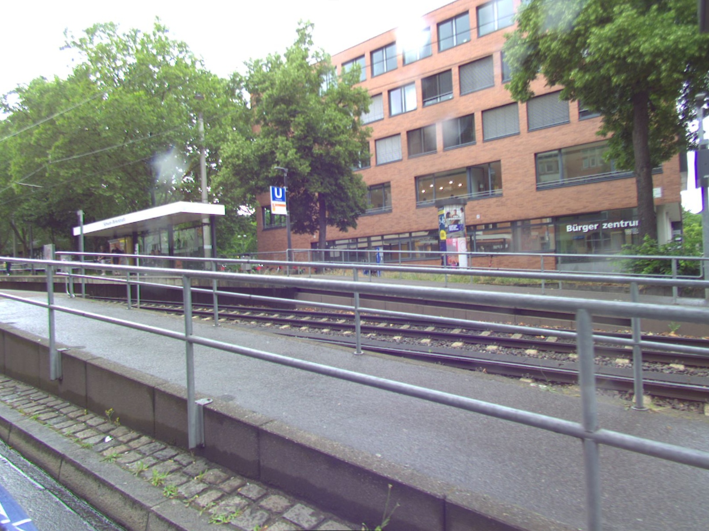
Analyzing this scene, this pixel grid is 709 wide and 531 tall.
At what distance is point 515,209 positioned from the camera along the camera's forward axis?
2716 centimetres

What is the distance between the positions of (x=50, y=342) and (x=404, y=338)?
6.21 meters

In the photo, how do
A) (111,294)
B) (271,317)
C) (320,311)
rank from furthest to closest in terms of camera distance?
(111,294)
(320,311)
(271,317)

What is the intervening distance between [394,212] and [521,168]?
9.05 meters

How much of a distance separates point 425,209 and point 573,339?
22533 millimetres

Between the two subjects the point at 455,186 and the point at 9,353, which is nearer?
the point at 9,353

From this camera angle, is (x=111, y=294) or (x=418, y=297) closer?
(x=418, y=297)

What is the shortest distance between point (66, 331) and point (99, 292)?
21.2 m

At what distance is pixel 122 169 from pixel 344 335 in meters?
25.7

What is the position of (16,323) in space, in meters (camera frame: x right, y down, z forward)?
(-4.73, 0.79, 5.99)

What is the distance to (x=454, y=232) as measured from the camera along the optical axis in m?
22.6

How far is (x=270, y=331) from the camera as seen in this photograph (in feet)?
34.3

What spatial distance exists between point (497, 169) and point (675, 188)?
1058cm

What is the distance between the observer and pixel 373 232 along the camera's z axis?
109 ft

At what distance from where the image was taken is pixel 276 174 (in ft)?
67.8

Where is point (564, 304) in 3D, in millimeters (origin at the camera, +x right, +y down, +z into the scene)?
(4583, 836, 9867)

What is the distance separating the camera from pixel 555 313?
10.1 m

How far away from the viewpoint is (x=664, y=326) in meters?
8.86

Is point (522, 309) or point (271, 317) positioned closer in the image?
point (522, 309)

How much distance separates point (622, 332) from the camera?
30.4ft

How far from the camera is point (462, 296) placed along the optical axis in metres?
11.2

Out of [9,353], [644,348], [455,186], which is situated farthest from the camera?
[455,186]

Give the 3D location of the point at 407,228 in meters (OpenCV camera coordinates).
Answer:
(3.77, -2.53, 31.50)
